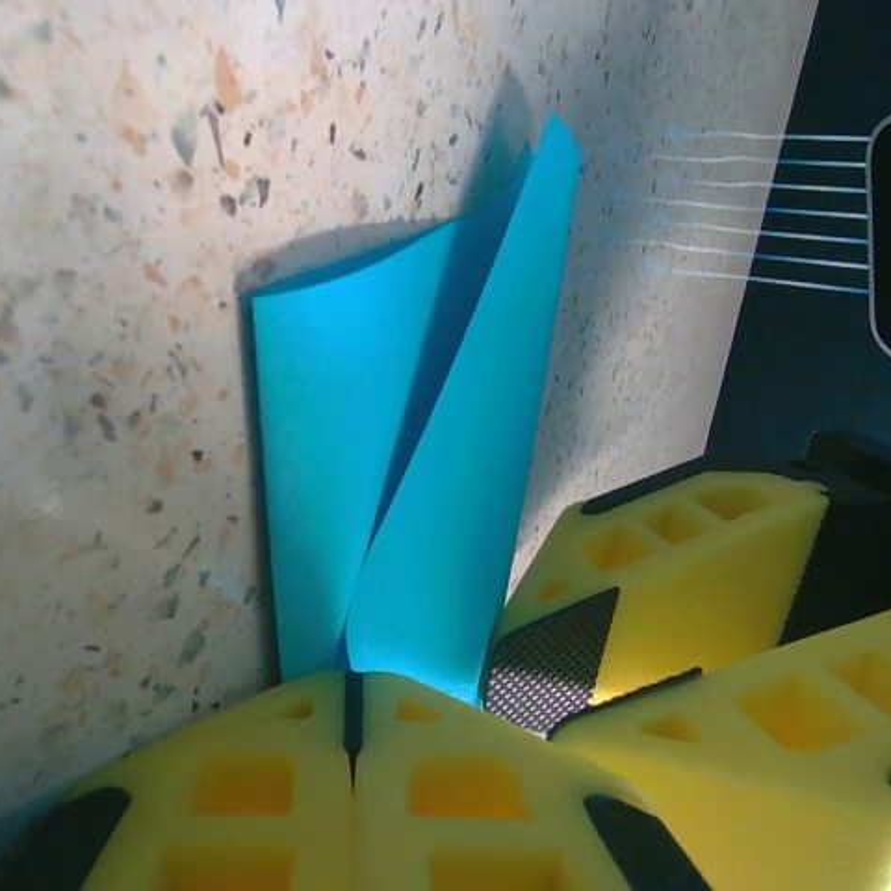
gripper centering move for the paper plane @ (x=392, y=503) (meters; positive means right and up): [+0.005, +0.023]
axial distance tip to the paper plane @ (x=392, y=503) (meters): 0.014
